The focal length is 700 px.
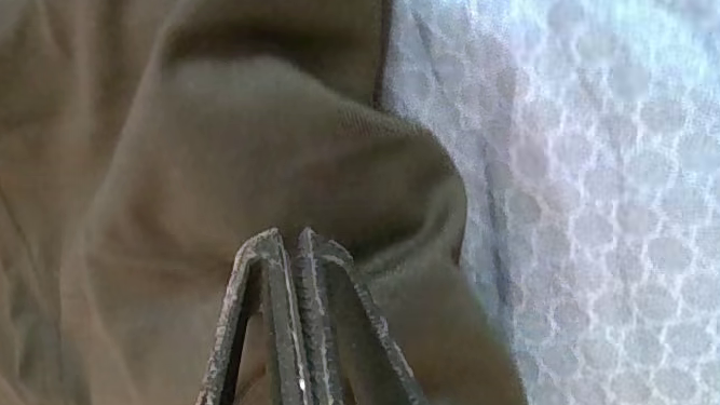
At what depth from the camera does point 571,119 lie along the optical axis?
148 mm

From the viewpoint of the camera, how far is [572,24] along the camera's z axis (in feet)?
0.468

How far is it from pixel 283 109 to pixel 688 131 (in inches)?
2.85

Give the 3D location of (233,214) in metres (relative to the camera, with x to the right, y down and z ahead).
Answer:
(-0.025, 0.002, 0.137)

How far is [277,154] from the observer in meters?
0.131

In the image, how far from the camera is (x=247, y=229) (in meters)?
0.138

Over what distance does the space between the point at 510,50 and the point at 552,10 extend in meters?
0.011

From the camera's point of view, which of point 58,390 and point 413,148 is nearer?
point 413,148

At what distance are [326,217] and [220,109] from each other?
29 millimetres

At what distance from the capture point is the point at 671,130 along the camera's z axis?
0.454 ft

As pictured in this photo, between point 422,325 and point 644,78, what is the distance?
0.060 metres

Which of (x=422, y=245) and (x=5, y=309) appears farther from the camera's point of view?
(x=5, y=309)

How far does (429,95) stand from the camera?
6.41 inches

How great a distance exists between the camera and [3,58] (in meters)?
0.166

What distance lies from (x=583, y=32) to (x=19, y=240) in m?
0.165

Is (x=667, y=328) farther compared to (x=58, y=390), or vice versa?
(x=58, y=390)

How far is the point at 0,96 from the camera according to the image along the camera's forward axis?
0.575 ft

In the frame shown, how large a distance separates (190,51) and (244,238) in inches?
1.50

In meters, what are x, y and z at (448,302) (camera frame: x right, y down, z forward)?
(0.016, 0.019, 0.133)

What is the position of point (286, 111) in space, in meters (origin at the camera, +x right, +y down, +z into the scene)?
(-0.014, -0.016, 0.128)

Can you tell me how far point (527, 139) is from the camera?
154 mm
